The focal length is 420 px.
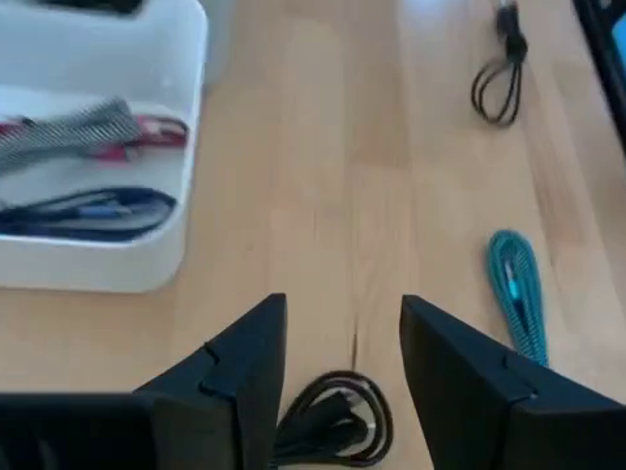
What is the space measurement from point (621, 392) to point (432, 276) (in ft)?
0.435

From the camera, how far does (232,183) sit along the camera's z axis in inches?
10.07

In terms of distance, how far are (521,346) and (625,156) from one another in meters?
0.213

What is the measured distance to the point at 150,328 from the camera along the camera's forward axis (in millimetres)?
212

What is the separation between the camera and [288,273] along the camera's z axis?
0.787ft

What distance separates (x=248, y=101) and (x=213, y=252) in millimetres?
112

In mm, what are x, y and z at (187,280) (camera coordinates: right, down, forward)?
(-68, 24, 226)

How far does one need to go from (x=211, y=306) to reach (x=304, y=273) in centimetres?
5.5

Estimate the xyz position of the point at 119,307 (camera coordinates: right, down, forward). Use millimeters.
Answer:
(-99, 37, 212)

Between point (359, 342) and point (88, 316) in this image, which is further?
point (359, 342)

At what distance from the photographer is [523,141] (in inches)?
12.75

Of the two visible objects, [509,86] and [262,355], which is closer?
[262,355]

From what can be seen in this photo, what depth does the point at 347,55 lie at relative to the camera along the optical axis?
321 mm

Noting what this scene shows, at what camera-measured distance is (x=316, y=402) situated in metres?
0.213

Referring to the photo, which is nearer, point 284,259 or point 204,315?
point 204,315

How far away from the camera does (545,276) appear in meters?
0.278

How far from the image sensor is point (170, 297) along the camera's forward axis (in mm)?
220
